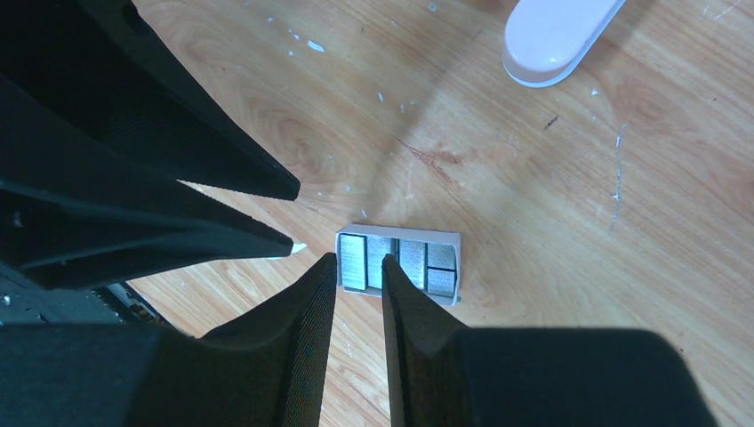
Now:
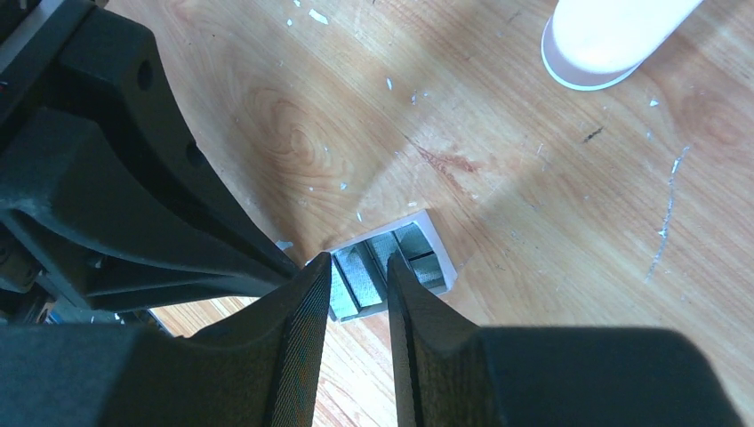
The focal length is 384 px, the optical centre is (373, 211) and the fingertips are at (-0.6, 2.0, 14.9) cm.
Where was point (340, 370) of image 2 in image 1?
[358, 356]
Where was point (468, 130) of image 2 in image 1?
[450, 128]
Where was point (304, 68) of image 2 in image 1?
[306, 89]
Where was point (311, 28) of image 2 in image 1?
[310, 56]
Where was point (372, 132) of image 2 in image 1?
[369, 138]
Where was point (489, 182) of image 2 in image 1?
[472, 171]
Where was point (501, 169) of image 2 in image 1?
[480, 158]
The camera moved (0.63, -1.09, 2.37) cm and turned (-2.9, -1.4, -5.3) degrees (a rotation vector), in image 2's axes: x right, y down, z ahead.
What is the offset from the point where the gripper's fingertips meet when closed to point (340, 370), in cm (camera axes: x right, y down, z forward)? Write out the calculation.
Same point in image 1: (358, 356)
Lens distortion: small
Without the rotation = (358, 356) rotated by (2.9, 1.4, 5.3) degrees = (355, 333)
Parallax in y = 333 - 370 = -37 px
Pixels from centre = 333 - 211 = 122 px
Depth = (focal length · move down - pixels from centre · move ahead) / parallax = (384 · (-1.09) - 122 · 2.37) / (-37) = (-418.56 - 289.14) / (-37) = -707.7 / (-37) = 19.1 cm
Right of the camera = (x - centre x) · depth / focal length = (340 - 373) · 19.1 / 384 = -1.6 cm
Down from the camera = (y - centre y) · depth / focal length = (370 - 211) · 19.1 / 384 = 7.9 cm
From the fingertips = (right, down, depth) - fingertips = (-1.6, 7.9, 19.1) - (-0.6, 2.0, 14.9) = (-1.0, 5.9, 4.2) cm
Would closing now pinch that exact spot? no
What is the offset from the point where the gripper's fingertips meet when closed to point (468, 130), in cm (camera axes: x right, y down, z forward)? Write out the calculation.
Same point in image 1: (450, 128)
Lens distortion: small
Without the rotation = (450, 128) rotated by (2.9, 1.4, 5.3) degrees = (469, 115)
Parallax in y = 115 - 130 = -15 px
Pixels from centre = 115 - 211 = -96 px
Depth = (focal length · move down - pixels from centre · move ahead) / parallax = (384 · (-1.09) - (-96) · 2.37) / (-15) = (-418.56 - (-227.52)) / (-15) = -191.04 / (-15) = 12.7 cm
Right of the camera = (x - centre x) · depth / focal length = (468 - 373) · 12.7 / 384 = 3.1 cm
Down from the camera = (y - centre y) · depth / focal length = (130 - 211) · 12.7 / 384 = -2.7 cm
From the fingertips = (right, down, depth) - fingertips = (3.1, -2.7, 12.7) - (-0.6, 2.0, 14.9) = (3.7, -4.7, -2.2) cm
Would closing now pinch that exact spot? no
